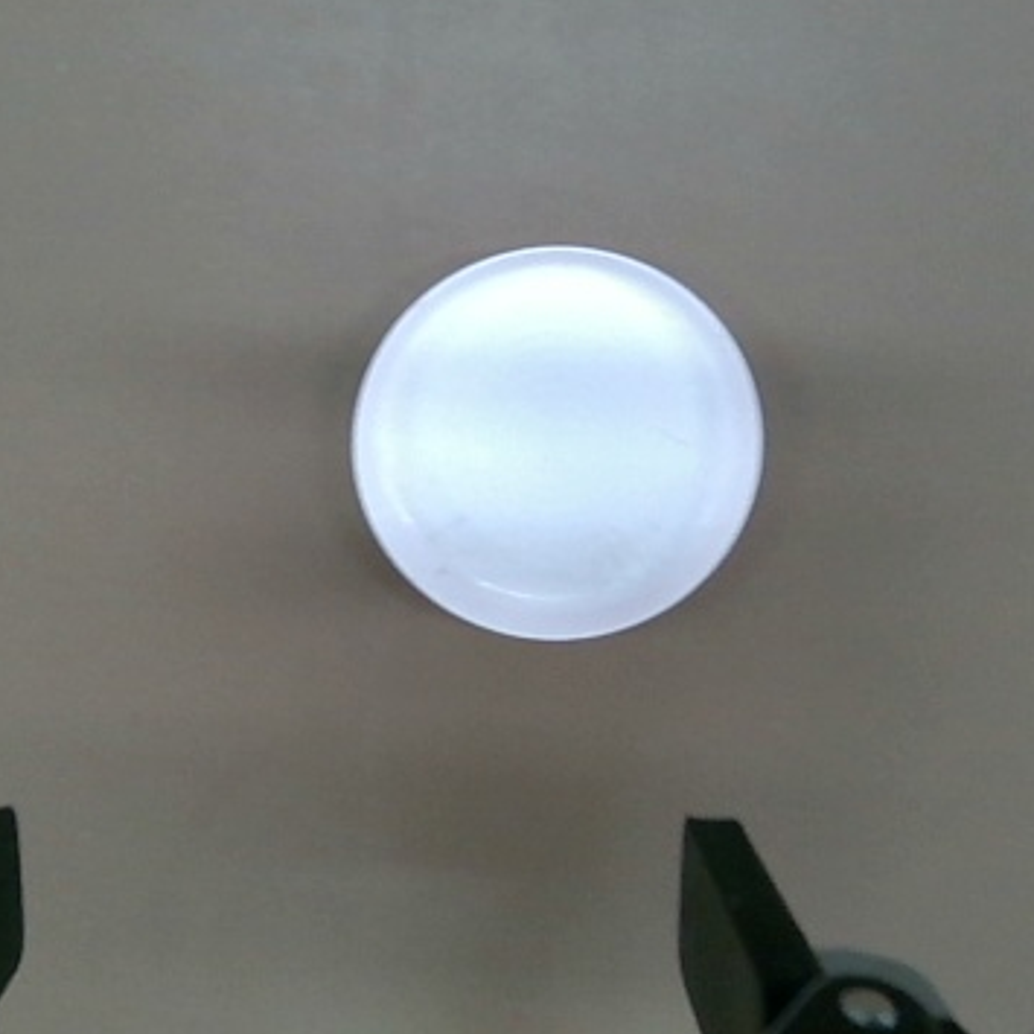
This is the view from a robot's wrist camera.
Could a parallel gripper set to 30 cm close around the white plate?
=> Yes.
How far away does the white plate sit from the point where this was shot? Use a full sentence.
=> The white plate appears at a camera distance of 51.9 cm.
